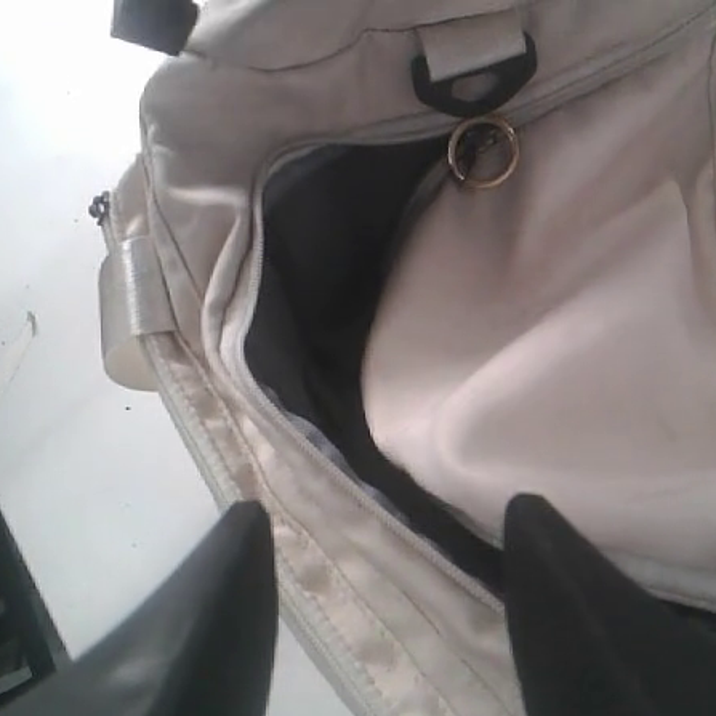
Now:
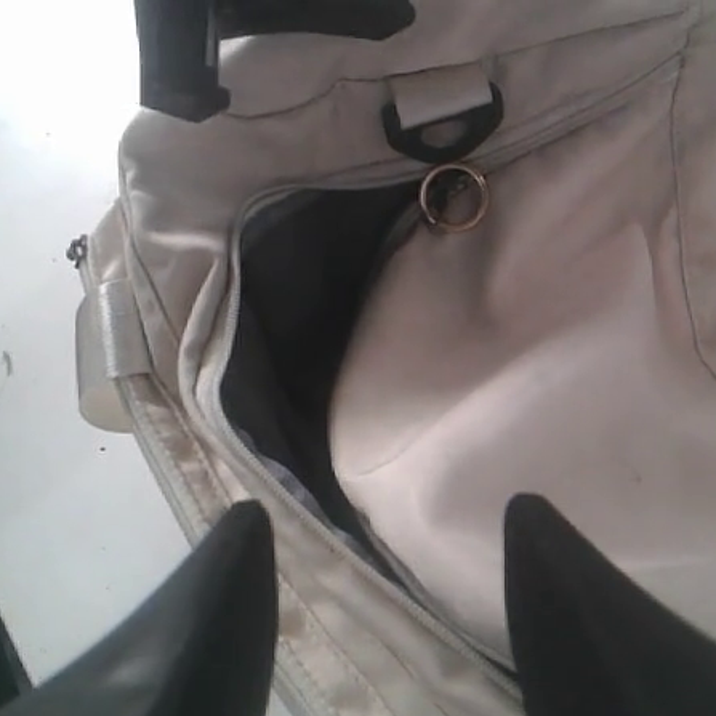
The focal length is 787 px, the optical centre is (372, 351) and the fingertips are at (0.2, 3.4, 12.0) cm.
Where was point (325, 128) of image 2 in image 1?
[352, 81]
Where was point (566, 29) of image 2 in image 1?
out of view
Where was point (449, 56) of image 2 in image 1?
[480, 5]
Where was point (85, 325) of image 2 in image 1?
[109, 283]
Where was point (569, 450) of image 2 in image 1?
[598, 410]
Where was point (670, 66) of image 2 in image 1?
[710, 14]
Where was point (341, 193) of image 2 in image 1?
[368, 148]
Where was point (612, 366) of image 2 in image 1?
[643, 324]
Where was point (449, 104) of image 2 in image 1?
[481, 55]
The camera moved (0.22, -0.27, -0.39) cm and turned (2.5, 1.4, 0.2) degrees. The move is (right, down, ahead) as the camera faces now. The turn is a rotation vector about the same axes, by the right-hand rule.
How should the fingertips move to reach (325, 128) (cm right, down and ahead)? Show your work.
Same point in image 1: (352, 81)
Lens distortion: small
With the camera's turn undone = (352, 81) rotated by (-2.5, -1.4, -0.2) degrees = (332, 119)
Parallax in y = 119 - 128 = -9 px, too small to triangulate
Depth ≈ 28.3 cm
Right of the camera = (x - centre x) * depth / focal length = (325 - 372) * 28.3 / 787 = -1.7 cm
Down from the camera = (y - centre y) * depth / focal length = (128 - 351) * 28.3 / 787 = -8.0 cm
Offset = (right, down, depth) - fingertips = (-1.7, -8.0, 28.3) - (0.2, 3.4, 12.0) = (-1.9, -11.4, 16.3) cm
Between the fingers? no
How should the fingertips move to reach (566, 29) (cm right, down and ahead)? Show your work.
Same point in image 1: out of view, so can't triangulate
Depth ≈ 26.9 cm
Right of the camera ≈ 6.5 cm
Down from the camera ≈ -10.9 cm
Offset = (right, down, depth) - fingertips = (6.5, -10.9, 26.9) - (0.2, 3.4, 12.0) = (6.3, -14.3, 14.9) cm
Between the fingers? no
